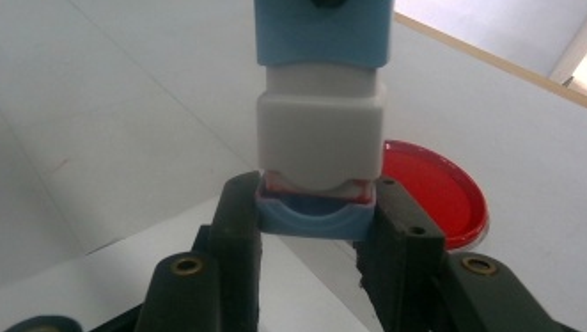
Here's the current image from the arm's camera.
### I'm checking: the point at (440,308) further than 100 mm from the camera? (yes/no)
no

### Which is closer: the point at (367,119), the point at (32,270)?
The point at (367,119), it seems.

### What's the depth to the point at (171,290)? In millimetres, please.
Somewhere near 59 mm.

### How far into the scene is the point at (282,47), counting from the camera? In millimetres, please.
It's roughly 71 mm from the lens.

### If I'm looking through this camera, how far away is the point at (337,39)? In millimetres, please.
Roughly 70 mm.

